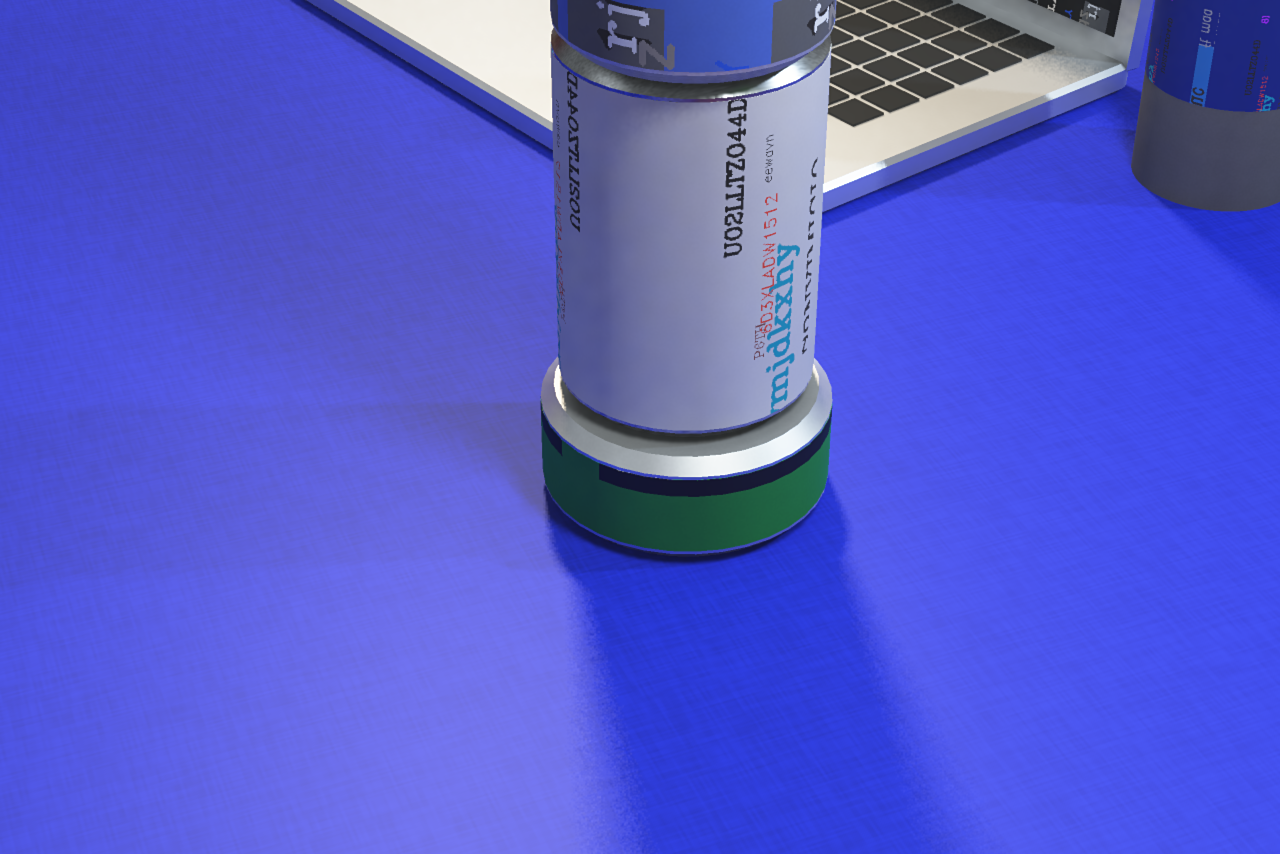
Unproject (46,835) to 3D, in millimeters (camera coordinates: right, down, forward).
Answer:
(-144, 99, 522)

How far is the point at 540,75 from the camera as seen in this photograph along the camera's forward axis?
843 mm

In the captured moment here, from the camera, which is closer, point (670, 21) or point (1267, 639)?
point (670, 21)

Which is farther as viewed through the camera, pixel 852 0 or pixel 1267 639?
pixel 852 0

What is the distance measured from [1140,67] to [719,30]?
1.324 ft

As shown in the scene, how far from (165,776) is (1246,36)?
444 millimetres

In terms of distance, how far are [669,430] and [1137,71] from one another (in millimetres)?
370

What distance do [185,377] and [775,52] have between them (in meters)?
0.250

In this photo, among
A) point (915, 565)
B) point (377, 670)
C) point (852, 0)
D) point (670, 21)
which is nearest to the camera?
point (670, 21)

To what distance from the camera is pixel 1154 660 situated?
57.6 cm

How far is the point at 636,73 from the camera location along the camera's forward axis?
0.534 metres

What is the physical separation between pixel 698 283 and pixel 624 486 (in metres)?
0.066

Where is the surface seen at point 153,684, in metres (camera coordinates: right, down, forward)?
(-0.129, 0.068, 0.567)

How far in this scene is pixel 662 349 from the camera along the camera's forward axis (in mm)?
579

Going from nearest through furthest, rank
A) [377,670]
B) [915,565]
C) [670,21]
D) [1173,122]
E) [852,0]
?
1. [670,21]
2. [377,670]
3. [915,565]
4. [1173,122]
5. [852,0]

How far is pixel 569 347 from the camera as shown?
0.602m

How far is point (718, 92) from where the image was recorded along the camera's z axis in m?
0.537

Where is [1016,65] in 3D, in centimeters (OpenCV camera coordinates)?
(14.9, -14.3, 85.1)

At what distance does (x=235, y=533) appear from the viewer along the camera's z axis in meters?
0.621

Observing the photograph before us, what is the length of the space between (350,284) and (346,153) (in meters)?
0.097

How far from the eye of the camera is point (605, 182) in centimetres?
55.8

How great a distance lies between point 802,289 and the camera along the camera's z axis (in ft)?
1.927
